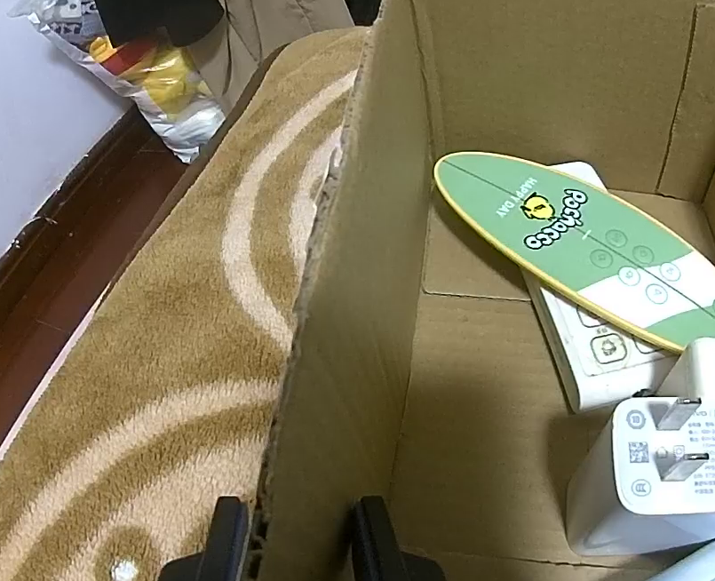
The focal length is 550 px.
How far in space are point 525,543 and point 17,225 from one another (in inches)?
40.44

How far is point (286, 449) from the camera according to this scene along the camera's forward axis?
0.080m

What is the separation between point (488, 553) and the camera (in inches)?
6.02

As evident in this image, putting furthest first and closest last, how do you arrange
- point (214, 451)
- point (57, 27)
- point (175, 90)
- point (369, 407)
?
1. point (175, 90)
2. point (57, 27)
3. point (214, 451)
4. point (369, 407)

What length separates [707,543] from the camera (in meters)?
0.132

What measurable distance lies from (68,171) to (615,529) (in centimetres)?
110.1

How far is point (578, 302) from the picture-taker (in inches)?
6.98

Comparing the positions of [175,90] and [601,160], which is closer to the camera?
[601,160]

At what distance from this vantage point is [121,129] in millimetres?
1041

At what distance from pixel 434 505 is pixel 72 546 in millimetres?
148

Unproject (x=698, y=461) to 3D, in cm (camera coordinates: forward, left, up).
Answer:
(10.0, -7.7, -3.4)

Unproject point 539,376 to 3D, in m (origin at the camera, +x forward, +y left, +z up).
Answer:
(0.186, -0.065, -0.029)

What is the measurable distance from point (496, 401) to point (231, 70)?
89.3 centimetres

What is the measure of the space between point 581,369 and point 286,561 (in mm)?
125

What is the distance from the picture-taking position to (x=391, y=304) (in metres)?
0.156

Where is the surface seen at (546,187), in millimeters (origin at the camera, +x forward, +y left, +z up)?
(208, -75, 43)

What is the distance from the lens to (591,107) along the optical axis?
0.670 feet

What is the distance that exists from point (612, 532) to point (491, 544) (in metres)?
0.046

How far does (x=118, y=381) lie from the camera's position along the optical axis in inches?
9.27

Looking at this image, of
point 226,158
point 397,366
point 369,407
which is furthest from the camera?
point 226,158

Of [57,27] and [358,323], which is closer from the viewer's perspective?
[358,323]

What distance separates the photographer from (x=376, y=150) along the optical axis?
0.440 feet
